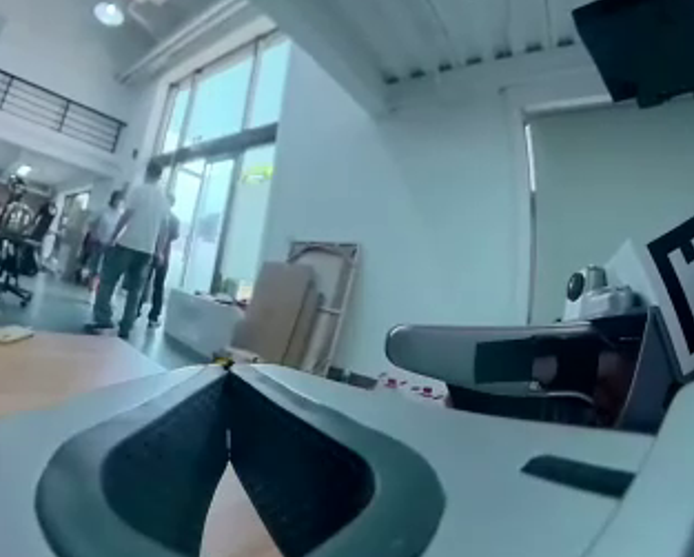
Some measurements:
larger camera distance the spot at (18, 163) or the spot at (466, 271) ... spot at (18, 163)
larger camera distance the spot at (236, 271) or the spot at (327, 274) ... spot at (236, 271)
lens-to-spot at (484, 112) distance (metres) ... 2.57
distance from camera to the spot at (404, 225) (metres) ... 2.81
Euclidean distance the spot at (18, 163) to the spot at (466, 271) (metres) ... 6.75
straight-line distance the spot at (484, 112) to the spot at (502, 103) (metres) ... 0.16
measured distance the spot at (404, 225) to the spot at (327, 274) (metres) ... 0.76
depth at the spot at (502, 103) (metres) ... 2.51
